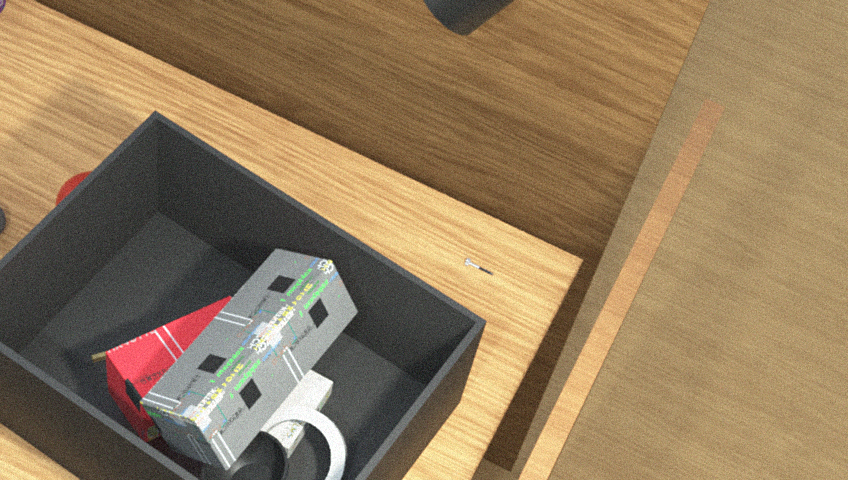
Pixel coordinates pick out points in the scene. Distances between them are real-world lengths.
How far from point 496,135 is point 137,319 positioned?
0.505m

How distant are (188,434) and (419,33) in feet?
2.002

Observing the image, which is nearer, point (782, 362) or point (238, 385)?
point (238, 385)

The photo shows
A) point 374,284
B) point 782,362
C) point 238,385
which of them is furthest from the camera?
point 782,362

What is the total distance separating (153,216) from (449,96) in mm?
391

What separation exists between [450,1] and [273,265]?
318 millimetres

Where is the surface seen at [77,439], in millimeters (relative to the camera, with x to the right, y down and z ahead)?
(-322, 185, 1442)

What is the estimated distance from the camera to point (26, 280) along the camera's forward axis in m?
1.504

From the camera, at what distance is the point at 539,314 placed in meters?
1.695

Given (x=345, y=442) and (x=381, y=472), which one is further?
(x=345, y=442)

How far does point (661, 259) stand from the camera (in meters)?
2.759

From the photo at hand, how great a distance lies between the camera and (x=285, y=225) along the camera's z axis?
1.561 m

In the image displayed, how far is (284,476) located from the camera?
1460 millimetres

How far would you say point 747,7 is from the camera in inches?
123.06

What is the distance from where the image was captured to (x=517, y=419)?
2357 mm

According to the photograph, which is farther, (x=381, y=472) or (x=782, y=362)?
(x=782, y=362)

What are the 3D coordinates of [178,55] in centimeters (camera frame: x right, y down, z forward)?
(-32.2, -24.2, 203.9)

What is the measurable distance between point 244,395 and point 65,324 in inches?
11.62

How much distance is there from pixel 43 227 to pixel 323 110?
58.5cm

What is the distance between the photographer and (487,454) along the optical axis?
2.482 meters

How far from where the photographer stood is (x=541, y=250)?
68.56 inches

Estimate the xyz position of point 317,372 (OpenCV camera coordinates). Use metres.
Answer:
(-0.111, 0.138, 1.616)

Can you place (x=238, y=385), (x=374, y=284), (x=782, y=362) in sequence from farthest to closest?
1. (x=782, y=362)
2. (x=374, y=284)
3. (x=238, y=385)
